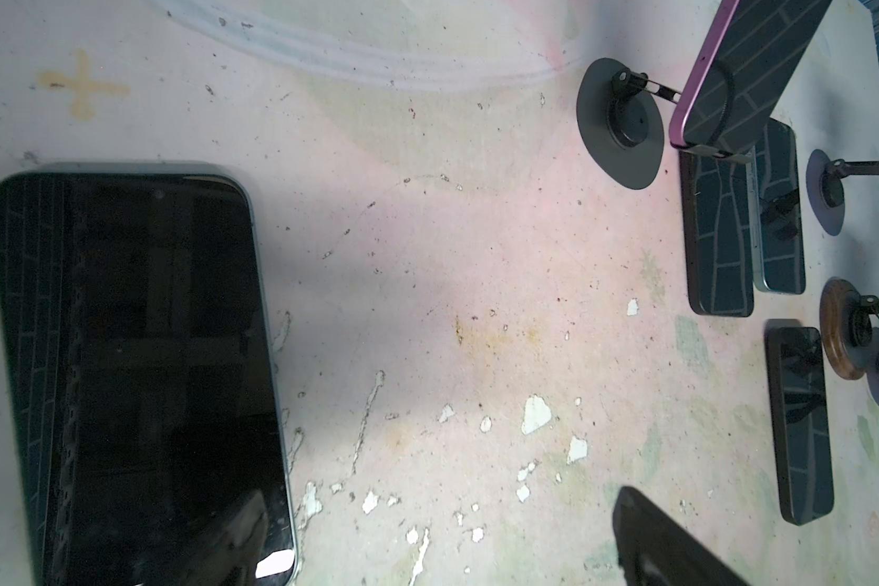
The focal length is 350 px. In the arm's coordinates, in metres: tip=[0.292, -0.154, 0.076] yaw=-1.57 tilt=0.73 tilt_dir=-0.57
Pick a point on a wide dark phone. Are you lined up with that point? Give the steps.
Wide dark phone: at (795, 363)
Spot straight below the gripper: (365, 445)
Error right in the picture ≈ 0.355 m
Error up in the picture ≈ 0.026 m
Picture right, in the arm's axes = (cos(yaw), sin(yaw)) = (cos(-1.57), sin(-1.57)) = (0.001, -1.000)
Picture up, in the arm's axes = (-sin(yaw), cos(yaw)) = (1.000, 0.001)
Move = error right × picture right + error up × picture up = 0.355 × (0.001, -1.000) + 0.026 × (1.000, 0.001) = (0.026, -0.355) m
Goal = tip + move = (0.292, -0.154) + (0.026, -0.355) = (0.318, -0.509) m
Length of the move = √(0.026² + (-0.355)²) = 0.356 m
Lined up (within 0.02 m)? 0.356 ≥ 0.02, so no
